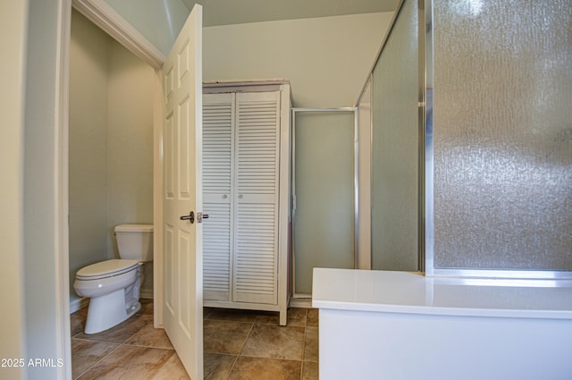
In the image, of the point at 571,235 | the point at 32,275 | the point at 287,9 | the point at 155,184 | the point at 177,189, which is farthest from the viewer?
the point at 287,9

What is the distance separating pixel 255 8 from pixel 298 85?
76cm

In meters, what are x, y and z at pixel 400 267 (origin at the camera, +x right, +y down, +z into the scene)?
(0.52, 0.35, 0.98)

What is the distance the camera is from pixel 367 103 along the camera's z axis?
1.66 metres

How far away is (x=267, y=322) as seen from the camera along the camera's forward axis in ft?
5.69

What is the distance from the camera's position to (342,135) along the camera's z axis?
2084 mm

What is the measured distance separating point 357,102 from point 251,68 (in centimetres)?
110

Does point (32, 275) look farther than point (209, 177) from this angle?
No

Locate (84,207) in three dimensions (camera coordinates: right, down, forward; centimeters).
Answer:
(-182, 16, 196)

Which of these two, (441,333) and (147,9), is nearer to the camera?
(441,333)

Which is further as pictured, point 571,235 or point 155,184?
point 155,184

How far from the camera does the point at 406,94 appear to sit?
3.10 feet

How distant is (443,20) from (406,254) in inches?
35.2

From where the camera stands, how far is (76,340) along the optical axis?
148 centimetres

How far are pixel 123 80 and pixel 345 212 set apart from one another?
8.30ft

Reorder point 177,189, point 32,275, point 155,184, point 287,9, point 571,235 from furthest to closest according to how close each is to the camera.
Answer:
point 287,9 → point 155,184 → point 177,189 → point 32,275 → point 571,235

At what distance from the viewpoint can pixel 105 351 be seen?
138cm

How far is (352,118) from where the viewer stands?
2068mm

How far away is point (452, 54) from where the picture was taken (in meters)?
0.77

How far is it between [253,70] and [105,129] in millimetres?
1573

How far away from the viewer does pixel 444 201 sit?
0.76m

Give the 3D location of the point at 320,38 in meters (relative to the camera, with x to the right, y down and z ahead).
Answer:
(0.33, -1.47, 2.09)

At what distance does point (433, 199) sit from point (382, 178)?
20.6 inches
